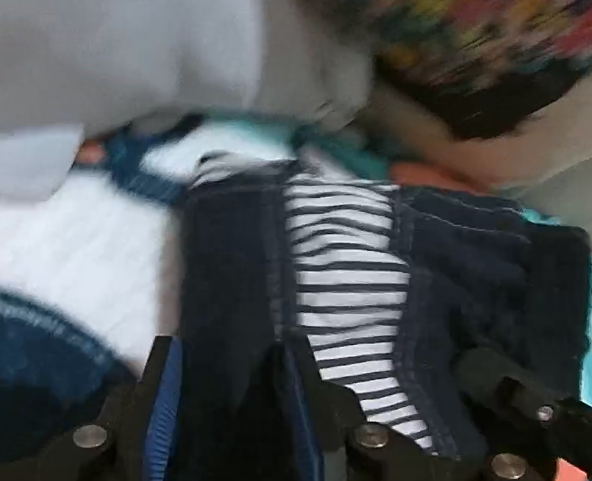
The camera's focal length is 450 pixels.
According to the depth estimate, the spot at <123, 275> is 14.9 cm from the camera.
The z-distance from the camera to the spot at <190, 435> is 11.7 cm.
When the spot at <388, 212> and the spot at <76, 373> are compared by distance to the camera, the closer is the spot at <76, 373>.
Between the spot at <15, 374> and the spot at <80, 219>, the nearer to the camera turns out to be the spot at <15, 374>.
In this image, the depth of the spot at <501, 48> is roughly 16.6 cm.
